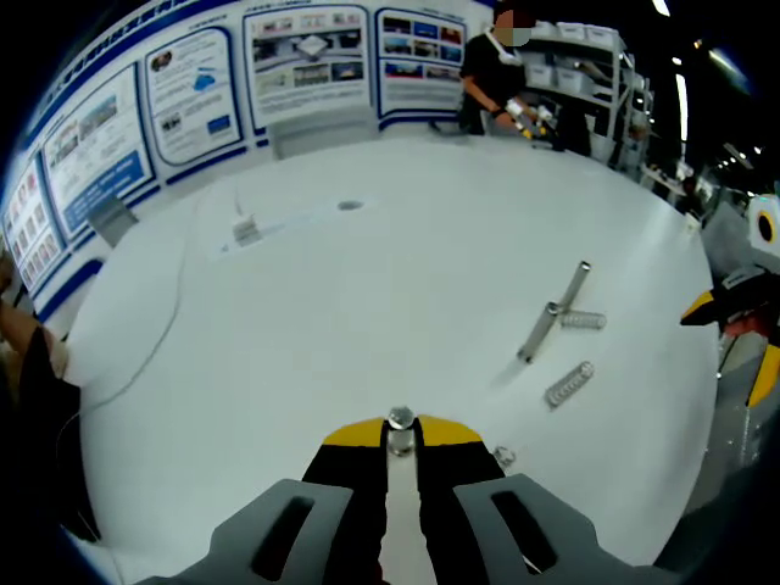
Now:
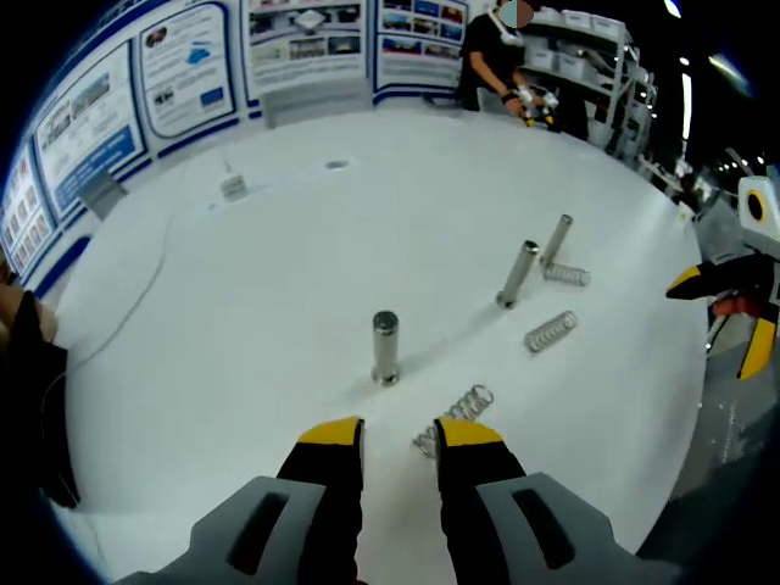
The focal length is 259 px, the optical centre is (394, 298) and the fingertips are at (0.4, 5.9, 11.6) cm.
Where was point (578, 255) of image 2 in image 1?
[592, 291]
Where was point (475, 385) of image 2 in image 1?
[499, 447]
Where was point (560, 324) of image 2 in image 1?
[578, 376]
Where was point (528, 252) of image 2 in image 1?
[550, 314]
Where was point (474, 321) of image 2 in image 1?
[496, 379]
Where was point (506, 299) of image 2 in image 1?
[526, 354]
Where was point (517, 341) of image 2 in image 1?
[538, 397]
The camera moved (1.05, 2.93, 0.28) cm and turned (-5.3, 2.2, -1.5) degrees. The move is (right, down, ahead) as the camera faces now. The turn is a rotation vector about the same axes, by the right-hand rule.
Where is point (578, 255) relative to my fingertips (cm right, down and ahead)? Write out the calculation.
Same point in image 1: (592, 291)
Lens distortion: too large to triangulate
Estimated depth ≈ 24.3 cm
Right of the camera ≈ 21.4 cm
Down from the camera ≈ -5.0 cm
Offset = (right, down, depth) - fingertips = (21.4, -5.0, 24.3) - (0.4, 5.9, 11.6) = (21.0, -10.9, 12.7) cm
Between the fingers? no
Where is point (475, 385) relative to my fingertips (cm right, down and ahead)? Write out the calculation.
Same point in image 1: (499, 447)
Lens distortion: too large to triangulate
Estimated depth ≈ 14.2 cm
Right of the camera ≈ 4.8 cm
Down from the camera ≈ 5.2 cm
Offset = (right, down, depth) - fingertips = (4.8, 5.2, 14.2) - (0.4, 5.9, 11.6) = (4.4, -0.7, 2.6) cm
Between the fingers? no
